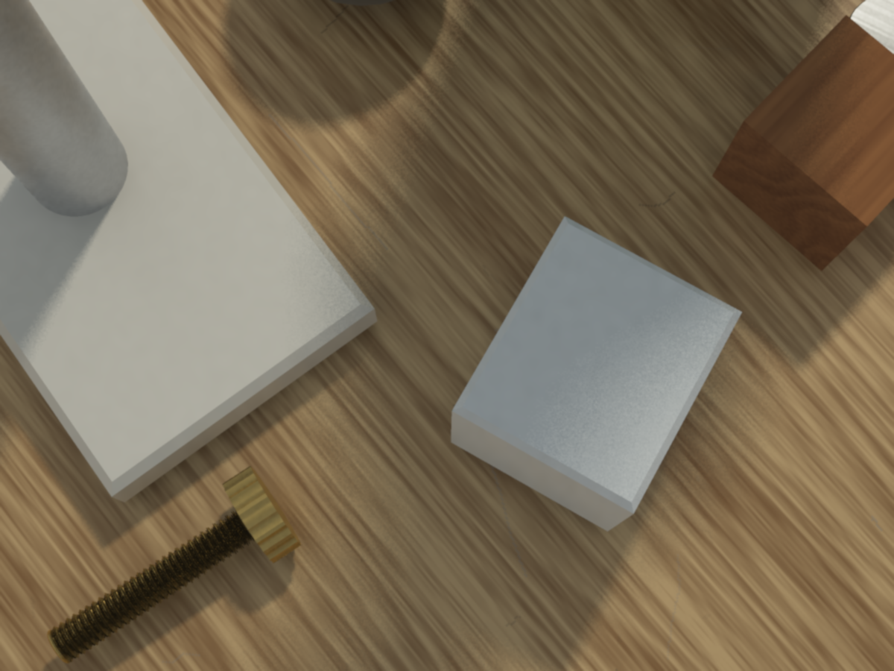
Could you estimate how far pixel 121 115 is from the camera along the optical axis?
279mm

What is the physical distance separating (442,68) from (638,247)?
61 mm

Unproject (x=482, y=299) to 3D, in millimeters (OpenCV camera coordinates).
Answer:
(8, -8, 286)

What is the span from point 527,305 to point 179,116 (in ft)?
0.297

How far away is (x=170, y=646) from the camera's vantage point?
26.9 cm

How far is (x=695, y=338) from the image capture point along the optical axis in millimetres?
241

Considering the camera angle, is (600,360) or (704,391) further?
(704,391)

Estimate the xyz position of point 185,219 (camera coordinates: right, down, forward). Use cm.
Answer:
(-5.5, -2.4, 27.4)

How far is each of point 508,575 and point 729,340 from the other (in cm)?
7.0

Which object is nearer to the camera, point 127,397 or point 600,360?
point 600,360

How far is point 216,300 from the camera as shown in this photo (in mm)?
270

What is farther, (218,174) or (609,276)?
(218,174)

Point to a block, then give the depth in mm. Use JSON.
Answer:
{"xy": [591, 375], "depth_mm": 240}

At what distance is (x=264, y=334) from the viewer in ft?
0.881

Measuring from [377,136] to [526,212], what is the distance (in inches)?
1.49

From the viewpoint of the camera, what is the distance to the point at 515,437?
0.778ft

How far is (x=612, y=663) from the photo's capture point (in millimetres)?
268

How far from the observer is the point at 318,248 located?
0.895 feet
